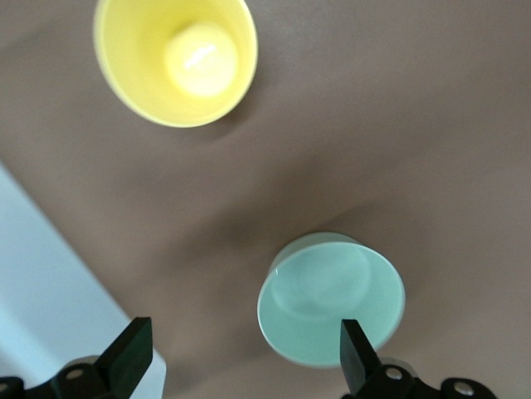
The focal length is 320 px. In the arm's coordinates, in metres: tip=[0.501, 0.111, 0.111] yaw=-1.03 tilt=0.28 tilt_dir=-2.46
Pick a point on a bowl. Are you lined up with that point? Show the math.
Bowl: at (332, 299)
Where the gripper would land: (250, 225)
Offset right in the image ≈ 0.076 m
Offset up in the image ≈ -0.083 m
Image right, in the arm's axes = (cos(yaw), sin(yaw)) = (cos(-1.03), sin(-1.03)) = (0.515, -0.857)
Image up, in the arm's axes = (-sin(yaw), cos(yaw)) = (0.857, 0.515)
Move = offset right * image right + offset up * image up = 0.076 * (0.515, -0.857) + (-0.083) * (0.857, 0.515) = (-0.032, -0.108) m
New position = tip + move = (0.501, 0.111) + (-0.032, -0.108) = (0.469, 0.003) m
Length of the move = sqrt((-0.032)^2 + (-0.108)^2) = 0.113 m
Lined up (within 0.02 m)? 0.113 >= 0.02, so no
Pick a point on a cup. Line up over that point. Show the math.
Cup: at (176, 57)
Where the gripper would land: (250, 225)
Offset right in the image ≈ -0.044 m
Offset up in the image ≈ 0.131 m
Image right, in the arm's axes = (cos(yaw), sin(yaw)) = (cos(-1.03), sin(-1.03)) = (0.515, -0.857)
Image up, in the arm's axes = (-sin(yaw), cos(yaw)) = (0.857, 0.515)
Move = offset right * image right + offset up * image up = -0.044 * (0.515, -0.857) + 0.131 * (0.857, 0.515) = (0.090, 0.105) m
New position = tip + move = (0.501, 0.111) + (0.090, 0.105) = (0.591, 0.216) m
Length of the move = sqrt(0.090^2 + 0.105^2) = 0.138 m
Lined up already (within 0.02 m)? 0.138 >= 0.02, so no
